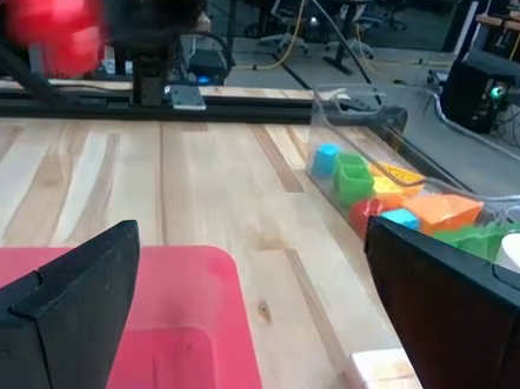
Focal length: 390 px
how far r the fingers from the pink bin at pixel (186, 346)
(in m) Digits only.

0.186

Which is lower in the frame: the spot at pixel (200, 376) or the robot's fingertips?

the spot at pixel (200, 376)

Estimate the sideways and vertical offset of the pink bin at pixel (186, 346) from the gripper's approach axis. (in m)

left by 0.037, then down by 0.146

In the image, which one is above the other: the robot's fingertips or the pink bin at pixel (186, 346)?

the robot's fingertips

